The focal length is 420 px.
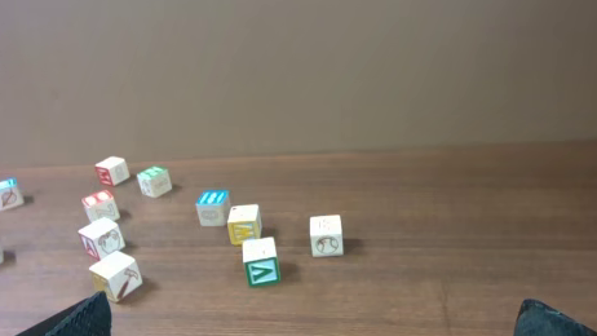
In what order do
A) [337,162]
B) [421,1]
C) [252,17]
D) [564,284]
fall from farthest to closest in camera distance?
[337,162] > [252,17] > [421,1] > [564,284]

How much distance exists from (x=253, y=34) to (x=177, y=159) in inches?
9.09

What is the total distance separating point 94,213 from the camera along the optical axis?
19.68 inches

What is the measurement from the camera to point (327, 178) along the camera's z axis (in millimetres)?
550

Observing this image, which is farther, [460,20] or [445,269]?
[460,20]

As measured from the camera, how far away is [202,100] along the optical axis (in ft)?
2.031

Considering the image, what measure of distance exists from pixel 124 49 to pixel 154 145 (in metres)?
0.148

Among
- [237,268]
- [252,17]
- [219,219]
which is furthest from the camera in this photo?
[252,17]

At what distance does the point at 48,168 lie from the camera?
68.6 centimetres

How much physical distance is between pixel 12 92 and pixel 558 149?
80.1 centimetres

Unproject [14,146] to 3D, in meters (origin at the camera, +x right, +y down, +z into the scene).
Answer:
(-0.462, -0.035, 0.694)

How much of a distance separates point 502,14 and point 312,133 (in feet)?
0.971

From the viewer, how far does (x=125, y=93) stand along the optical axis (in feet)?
2.065

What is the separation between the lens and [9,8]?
1.940 feet

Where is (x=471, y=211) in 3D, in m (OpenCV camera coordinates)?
(0.187, 0.047, 0.447)

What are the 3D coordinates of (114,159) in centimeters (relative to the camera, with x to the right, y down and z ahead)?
(-26.5, -1.2, 61.1)

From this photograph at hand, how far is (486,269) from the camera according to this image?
364 mm

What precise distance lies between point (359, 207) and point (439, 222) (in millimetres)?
91

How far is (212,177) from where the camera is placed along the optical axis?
591 mm

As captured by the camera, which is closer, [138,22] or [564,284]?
[564,284]

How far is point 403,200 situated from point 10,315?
403 millimetres

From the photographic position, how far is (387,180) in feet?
1.743

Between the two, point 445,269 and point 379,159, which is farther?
point 379,159
